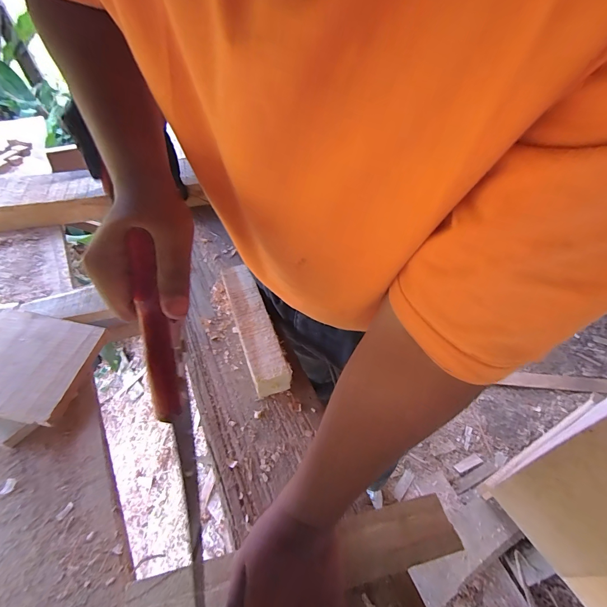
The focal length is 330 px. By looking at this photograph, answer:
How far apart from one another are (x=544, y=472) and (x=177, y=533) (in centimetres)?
94.4

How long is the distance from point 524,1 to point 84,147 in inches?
28.91

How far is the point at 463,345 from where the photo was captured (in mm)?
188

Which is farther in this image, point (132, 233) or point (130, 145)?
point (130, 145)

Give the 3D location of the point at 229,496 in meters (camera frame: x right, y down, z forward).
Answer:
(-0.084, 0.219, 0.374)

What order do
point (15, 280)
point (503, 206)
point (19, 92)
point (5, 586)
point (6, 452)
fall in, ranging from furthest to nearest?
point (19, 92)
point (15, 280)
point (6, 452)
point (5, 586)
point (503, 206)

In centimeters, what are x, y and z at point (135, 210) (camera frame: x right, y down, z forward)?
(-12.6, -6.9, 24.6)

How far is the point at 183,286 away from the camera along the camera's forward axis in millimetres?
236

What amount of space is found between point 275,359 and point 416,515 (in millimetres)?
242

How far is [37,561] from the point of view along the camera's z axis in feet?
1.09

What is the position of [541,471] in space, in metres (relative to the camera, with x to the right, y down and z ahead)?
(0.478, 0.338, 0.661)

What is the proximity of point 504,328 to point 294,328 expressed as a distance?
0.35 m

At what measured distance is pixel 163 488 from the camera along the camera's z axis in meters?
1.13

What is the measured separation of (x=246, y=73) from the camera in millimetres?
159

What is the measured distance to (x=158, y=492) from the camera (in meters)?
1.13

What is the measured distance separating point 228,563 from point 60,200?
72.6 cm

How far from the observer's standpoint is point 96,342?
462mm

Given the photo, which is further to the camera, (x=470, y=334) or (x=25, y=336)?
(x=25, y=336)

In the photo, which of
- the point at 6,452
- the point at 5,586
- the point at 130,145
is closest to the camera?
the point at 130,145

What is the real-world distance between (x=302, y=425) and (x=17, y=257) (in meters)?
0.63

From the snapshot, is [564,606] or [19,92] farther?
[19,92]

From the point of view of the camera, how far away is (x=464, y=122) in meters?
0.13

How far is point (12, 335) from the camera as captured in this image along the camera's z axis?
45.8cm
